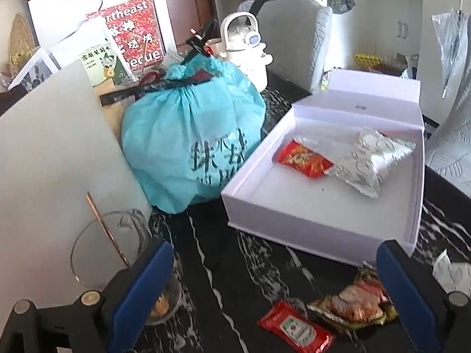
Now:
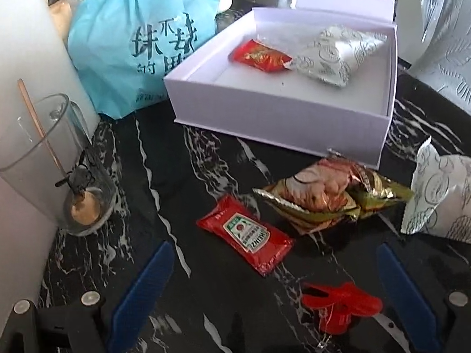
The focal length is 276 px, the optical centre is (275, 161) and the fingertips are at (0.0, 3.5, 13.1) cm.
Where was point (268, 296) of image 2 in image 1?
out of view
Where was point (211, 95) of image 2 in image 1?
[266, 214]
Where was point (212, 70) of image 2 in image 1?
[259, 175]
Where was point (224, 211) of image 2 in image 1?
[279, 314]
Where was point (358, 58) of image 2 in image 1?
[390, 168]
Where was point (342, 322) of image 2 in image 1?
out of view
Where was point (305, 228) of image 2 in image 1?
[343, 328]
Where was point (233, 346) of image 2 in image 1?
out of view
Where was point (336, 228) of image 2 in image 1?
[367, 327]
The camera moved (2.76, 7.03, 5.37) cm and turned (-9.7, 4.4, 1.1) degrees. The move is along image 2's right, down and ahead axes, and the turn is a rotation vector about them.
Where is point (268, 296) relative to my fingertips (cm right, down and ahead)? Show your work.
Match in image 1: out of view, so can't triangulate
Depth: about 17.6 cm
Right of the camera: about -0.5 cm
Down from the camera: about 9.4 cm
From the fingertips = (right, down, depth) - fingertips = (-0.5, 9.4, 17.6) - (0.0, 3.5, 13.1) = (-0.5, 5.9, 4.5) cm
Between the fingers? no
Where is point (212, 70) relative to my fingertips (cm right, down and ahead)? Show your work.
Match in image 1: (259, 175)
Lens distortion: too large to triangulate
Depth: about 33.5 cm
Right of the camera: about -8.1 cm
Down from the camera: about -11.6 cm
From the fingertips = (right, down, depth) - fingertips = (-8.1, -11.6, 33.5) - (0.0, 3.5, 13.1) = (-8.1, -15.1, 20.4) cm
Between the fingers? no
